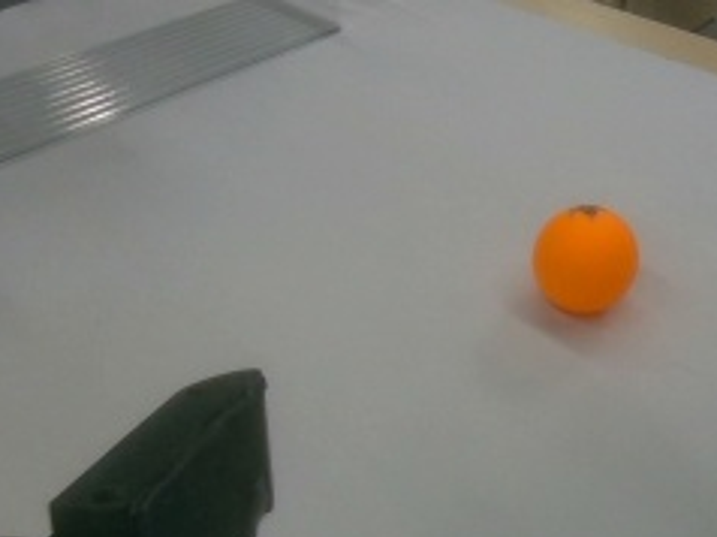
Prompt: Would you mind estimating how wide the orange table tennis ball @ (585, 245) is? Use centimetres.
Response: approx. 3.7 cm

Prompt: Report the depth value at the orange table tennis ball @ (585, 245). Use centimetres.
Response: approx. 23.6 cm

